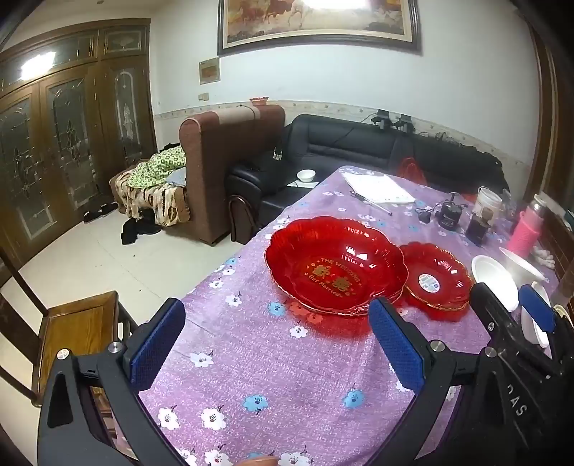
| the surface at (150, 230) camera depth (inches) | 67 |
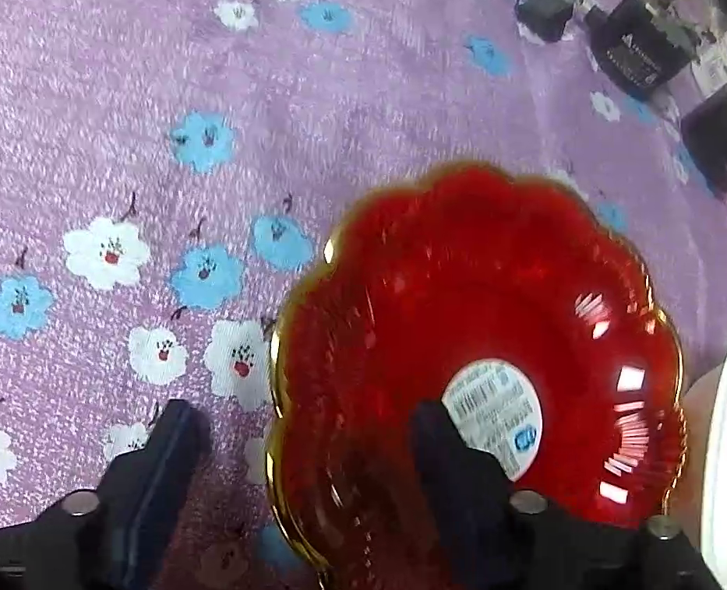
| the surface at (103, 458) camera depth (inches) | 4 |
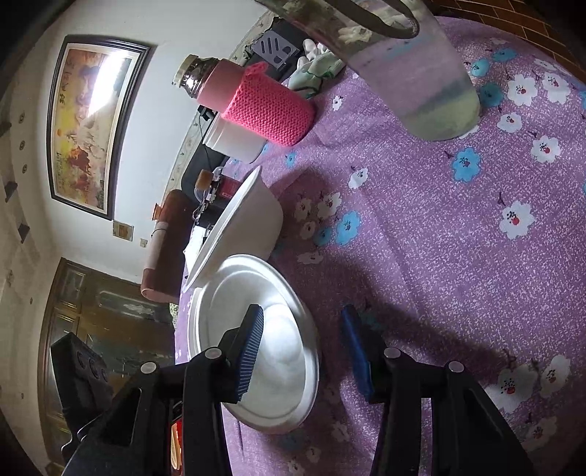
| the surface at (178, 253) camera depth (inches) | 60 |
